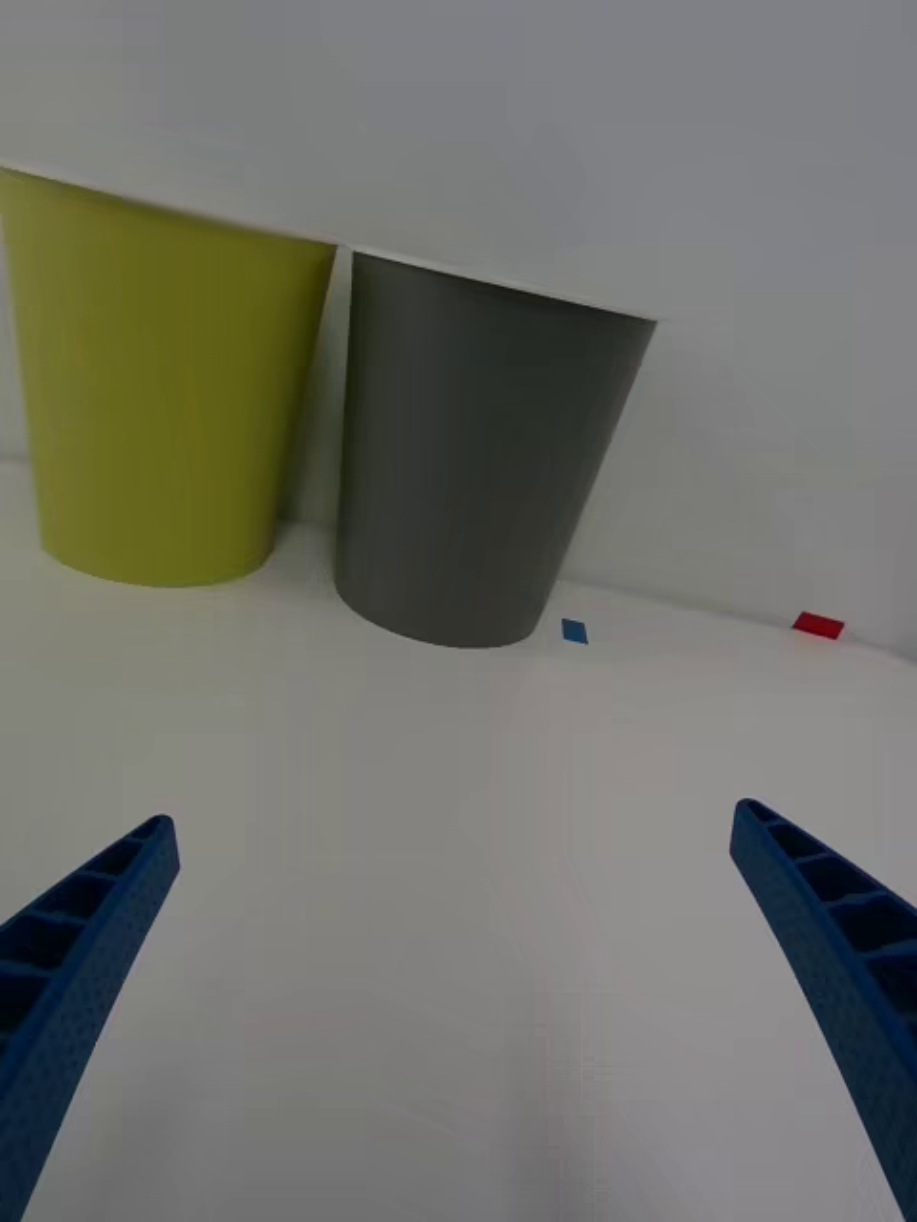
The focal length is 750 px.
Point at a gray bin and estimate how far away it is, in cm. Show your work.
Location: (469, 447)
Edges: (423, 638), (505, 289)
Size in pixels = sqrt((505 - 423)^2 + (638 - 289)^2) = 359 px
Real size: about 22.5 cm
Depth = focal length * real size / size in pixels = 750 * 22.5 / 359 = 47.0 cm
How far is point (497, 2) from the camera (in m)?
0.477
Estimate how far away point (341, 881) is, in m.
0.304
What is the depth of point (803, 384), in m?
0.587
